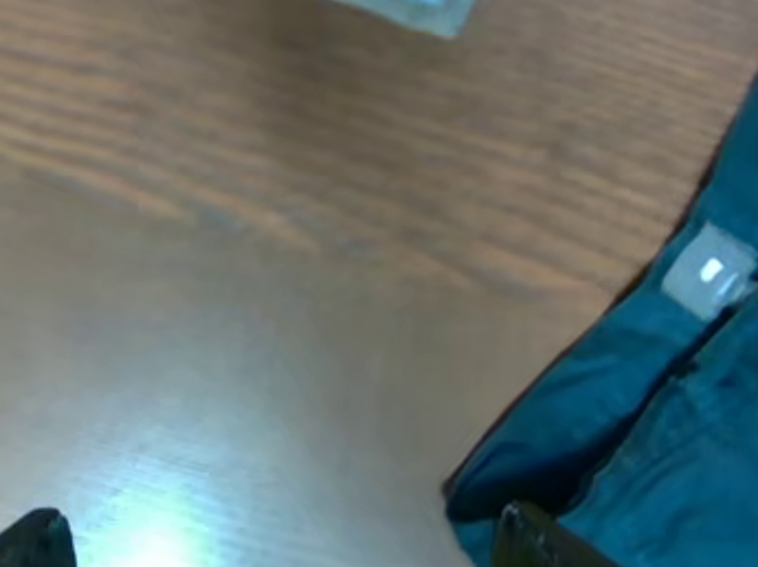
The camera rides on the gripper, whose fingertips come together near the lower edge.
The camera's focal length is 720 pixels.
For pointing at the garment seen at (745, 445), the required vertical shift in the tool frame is down.
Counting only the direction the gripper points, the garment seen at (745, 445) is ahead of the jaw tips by 19.3 centimeters.
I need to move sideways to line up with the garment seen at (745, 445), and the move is 21.4 centimeters to the right.
